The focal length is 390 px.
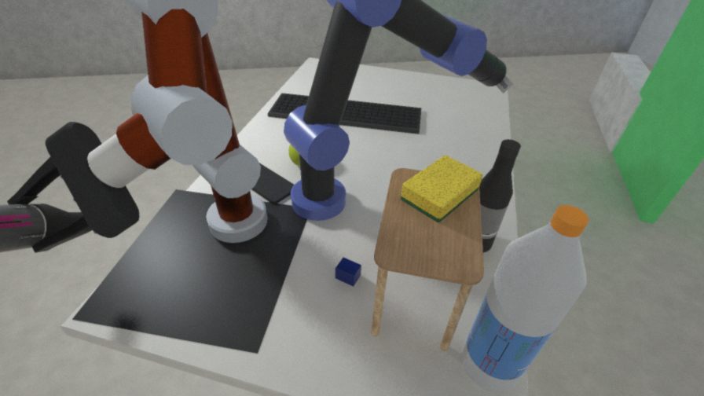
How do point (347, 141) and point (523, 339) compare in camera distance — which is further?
point (347, 141)

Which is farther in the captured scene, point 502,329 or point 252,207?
point 252,207

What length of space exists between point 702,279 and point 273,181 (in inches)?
70.19

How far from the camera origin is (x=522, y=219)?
181.1 centimetres

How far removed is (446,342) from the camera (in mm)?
585

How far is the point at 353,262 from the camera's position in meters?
0.689

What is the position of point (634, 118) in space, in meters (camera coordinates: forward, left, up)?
(2.063, -1.501, 0.424)

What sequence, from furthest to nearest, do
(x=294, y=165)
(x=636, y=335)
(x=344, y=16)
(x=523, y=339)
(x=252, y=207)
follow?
(x=636, y=335), (x=294, y=165), (x=252, y=207), (x=344, y=16), (x=523, y=339)

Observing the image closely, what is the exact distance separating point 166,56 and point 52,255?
1552 millimetres

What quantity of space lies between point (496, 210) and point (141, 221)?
1602mm

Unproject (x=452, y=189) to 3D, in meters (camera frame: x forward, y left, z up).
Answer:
(0.545, -0.140, 0.012)

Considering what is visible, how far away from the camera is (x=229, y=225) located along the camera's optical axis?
2.439 feet

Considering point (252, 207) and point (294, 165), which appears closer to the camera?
point (252, 207)

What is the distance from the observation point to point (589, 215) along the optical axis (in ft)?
6.047

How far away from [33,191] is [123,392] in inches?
37.13

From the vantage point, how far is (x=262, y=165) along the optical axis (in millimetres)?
932

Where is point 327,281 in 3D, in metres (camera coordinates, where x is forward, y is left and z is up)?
(0.695, 0.044, -0.150)

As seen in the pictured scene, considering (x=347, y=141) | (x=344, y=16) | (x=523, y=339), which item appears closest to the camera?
(x=523, y=339)

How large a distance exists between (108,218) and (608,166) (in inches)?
94.65

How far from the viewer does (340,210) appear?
2.681 ft

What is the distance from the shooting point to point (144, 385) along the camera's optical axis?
1209 millimetres

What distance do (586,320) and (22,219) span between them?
163.4 centimetres

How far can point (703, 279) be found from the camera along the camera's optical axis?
1576mm
